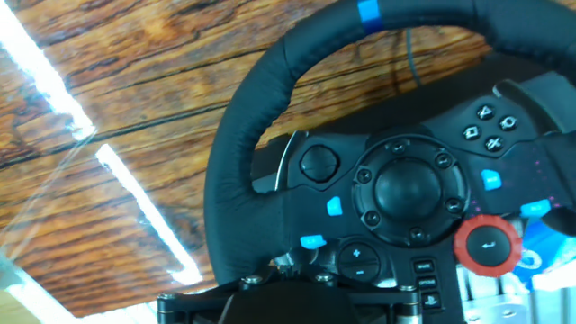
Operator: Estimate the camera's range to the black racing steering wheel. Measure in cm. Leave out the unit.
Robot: 26.5
